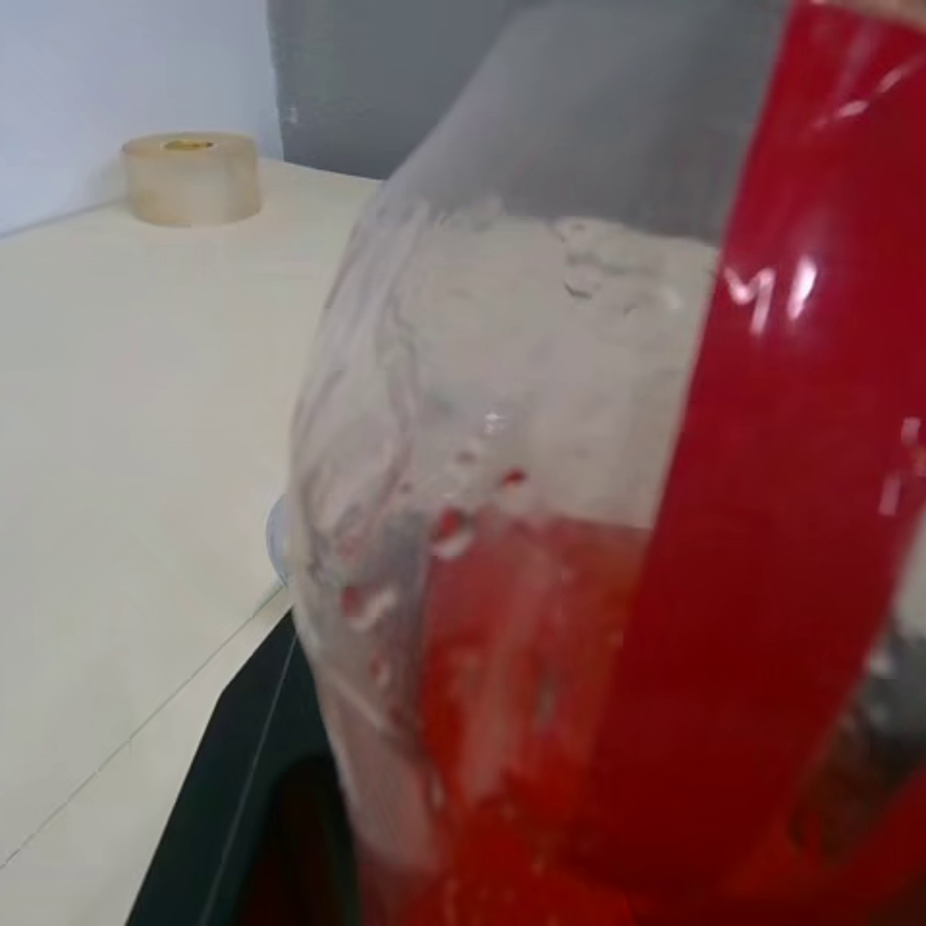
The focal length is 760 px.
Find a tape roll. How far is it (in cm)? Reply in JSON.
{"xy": [190, 178], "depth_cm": 58.8}
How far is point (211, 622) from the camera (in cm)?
24.9
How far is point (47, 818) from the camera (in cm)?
19.2
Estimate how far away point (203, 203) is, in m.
0.597
